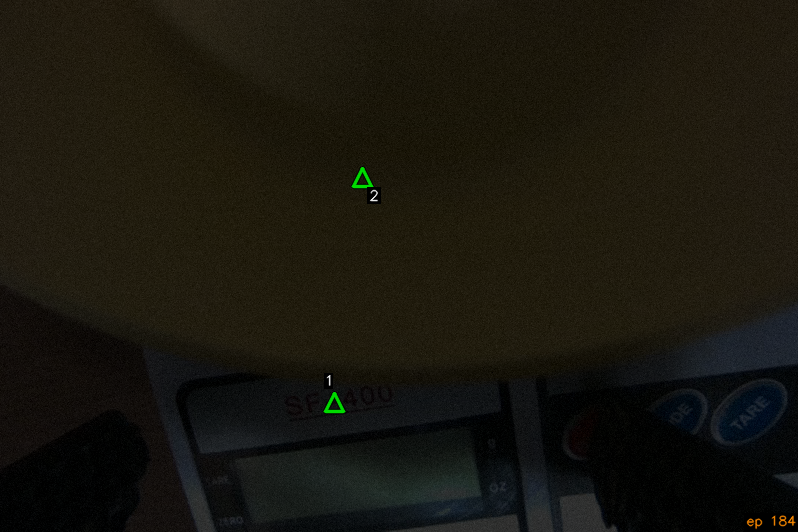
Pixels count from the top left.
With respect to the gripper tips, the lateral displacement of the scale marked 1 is 0.2 inches to the left.
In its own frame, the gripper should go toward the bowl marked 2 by 0.0 inches to the right and 2.1 inches up.
